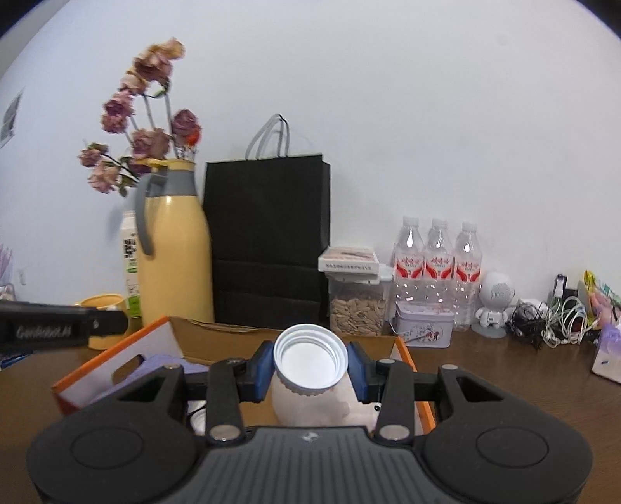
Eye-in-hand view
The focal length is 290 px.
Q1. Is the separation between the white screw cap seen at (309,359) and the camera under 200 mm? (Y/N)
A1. Y

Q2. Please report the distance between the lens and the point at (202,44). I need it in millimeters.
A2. 552 mm or so.

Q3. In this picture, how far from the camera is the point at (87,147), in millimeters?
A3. It's roughly 491 mm from the lens.

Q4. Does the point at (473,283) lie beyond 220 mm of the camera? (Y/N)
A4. Y

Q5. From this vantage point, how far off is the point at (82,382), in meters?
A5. 0.206 m.

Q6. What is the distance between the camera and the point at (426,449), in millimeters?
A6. Roughly 48 mm.

